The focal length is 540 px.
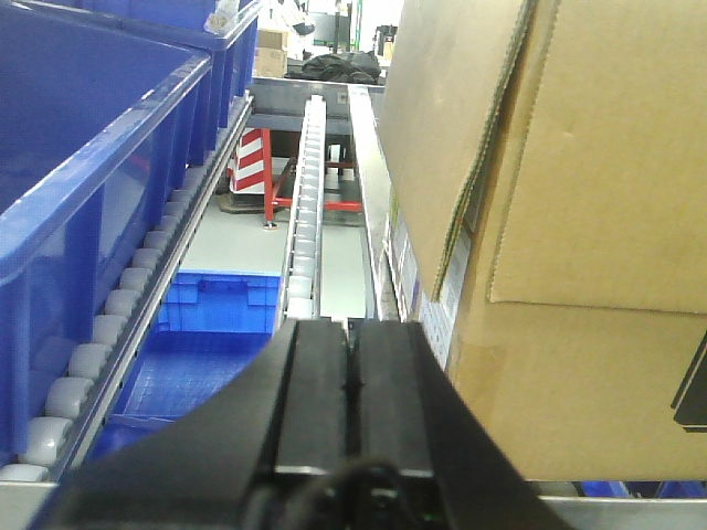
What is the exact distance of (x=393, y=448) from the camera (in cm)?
7.4

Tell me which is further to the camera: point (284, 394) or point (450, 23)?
point (450, 23)

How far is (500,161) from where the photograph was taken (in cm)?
20.4

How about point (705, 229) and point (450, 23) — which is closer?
point (705, 229)

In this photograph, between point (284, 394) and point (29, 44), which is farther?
point (29, 44)

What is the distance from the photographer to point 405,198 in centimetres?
31.9

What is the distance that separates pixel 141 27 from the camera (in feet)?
1.963

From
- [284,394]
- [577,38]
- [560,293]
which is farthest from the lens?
[560,293]

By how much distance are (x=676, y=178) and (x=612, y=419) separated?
0.130 m

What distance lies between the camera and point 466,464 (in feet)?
0.229

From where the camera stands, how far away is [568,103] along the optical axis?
19.0 centimetres

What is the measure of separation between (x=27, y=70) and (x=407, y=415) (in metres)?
0.655

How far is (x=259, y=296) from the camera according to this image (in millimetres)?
1114

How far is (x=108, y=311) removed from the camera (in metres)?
0.432

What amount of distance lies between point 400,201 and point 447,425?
262 mm

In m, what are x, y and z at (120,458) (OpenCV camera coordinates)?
(-0.025, 0.025, 0.063)

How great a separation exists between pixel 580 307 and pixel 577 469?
0.105 m

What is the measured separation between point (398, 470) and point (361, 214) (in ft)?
1.781

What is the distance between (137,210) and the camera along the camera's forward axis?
0.484m

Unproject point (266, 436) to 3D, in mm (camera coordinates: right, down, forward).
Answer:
(-10, 26, 72)

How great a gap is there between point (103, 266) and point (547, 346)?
12.46 inches

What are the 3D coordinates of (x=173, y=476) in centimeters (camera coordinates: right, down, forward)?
(-1.8, 2.6, 6.0)

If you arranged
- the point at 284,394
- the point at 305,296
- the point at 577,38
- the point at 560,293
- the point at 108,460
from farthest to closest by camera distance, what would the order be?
the point at 305,296
the point at 560,293
the point at 577,38
the point at 284,394
the point at 108,460
